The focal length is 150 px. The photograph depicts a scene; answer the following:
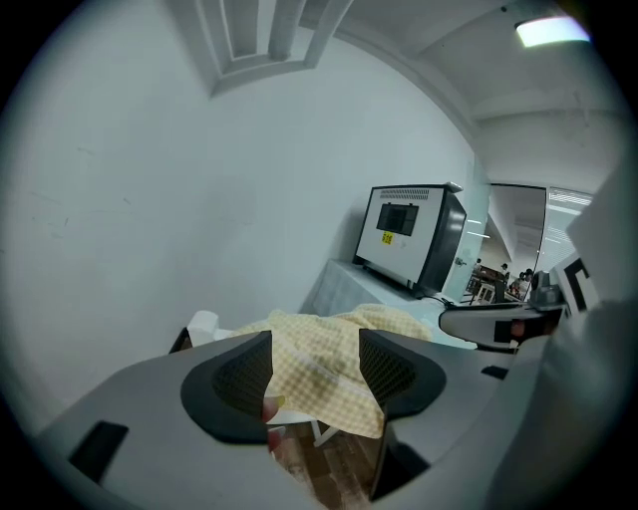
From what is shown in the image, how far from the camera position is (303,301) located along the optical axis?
1.015 m

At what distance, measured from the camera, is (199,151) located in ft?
1.938

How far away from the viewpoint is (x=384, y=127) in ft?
2.707

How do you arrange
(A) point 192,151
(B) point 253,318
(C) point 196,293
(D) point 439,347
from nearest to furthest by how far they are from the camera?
(D) point 439,347
(A) point 192,151
(C) point 196,293
(B) point 253,318

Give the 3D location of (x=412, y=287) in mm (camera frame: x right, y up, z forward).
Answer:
(392, -127, 557)

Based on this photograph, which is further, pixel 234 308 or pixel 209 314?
pixel 234 308

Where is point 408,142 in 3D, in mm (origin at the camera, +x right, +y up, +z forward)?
(712, 897, 907)

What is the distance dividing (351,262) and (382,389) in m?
0.967

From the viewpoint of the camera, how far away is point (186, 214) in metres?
0.662

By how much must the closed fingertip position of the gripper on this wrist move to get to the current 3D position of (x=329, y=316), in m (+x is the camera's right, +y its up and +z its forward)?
(0.059, -0.283, 0.701)

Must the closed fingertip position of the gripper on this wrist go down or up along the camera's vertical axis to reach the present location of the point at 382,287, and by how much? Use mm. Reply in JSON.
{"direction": "down", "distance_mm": 88}

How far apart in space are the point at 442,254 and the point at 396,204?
12.22 inches

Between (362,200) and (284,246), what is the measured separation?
586mm

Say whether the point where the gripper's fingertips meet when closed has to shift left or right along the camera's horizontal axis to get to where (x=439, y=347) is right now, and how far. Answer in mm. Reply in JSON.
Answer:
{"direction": "right", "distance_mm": 45}

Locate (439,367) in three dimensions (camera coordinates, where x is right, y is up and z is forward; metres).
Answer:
(0.044, -0.040, 0.038)

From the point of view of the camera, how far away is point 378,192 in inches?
29.60

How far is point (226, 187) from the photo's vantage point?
0.698 meters

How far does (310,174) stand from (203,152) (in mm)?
616

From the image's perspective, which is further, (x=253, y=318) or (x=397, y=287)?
(x=253, y=318)

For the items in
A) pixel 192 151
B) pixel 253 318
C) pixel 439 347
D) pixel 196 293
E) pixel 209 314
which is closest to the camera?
pixel 439 347

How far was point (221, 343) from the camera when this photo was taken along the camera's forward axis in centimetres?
6.3

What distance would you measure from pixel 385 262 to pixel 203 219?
3.220ft

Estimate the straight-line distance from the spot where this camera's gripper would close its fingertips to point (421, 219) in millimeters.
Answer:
630

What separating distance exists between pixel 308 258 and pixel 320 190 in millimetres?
422

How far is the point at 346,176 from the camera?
864 millimetres

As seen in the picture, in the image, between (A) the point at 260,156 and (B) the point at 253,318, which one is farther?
(B) the point at 253,318

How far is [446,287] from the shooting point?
1378 mm
